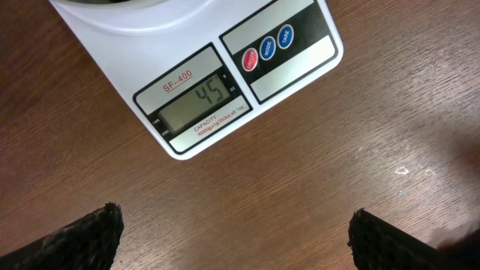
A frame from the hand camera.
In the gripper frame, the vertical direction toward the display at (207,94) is up.
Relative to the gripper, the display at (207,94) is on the left.
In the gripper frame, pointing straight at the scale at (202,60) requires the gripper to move up.
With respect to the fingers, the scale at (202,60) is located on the left.
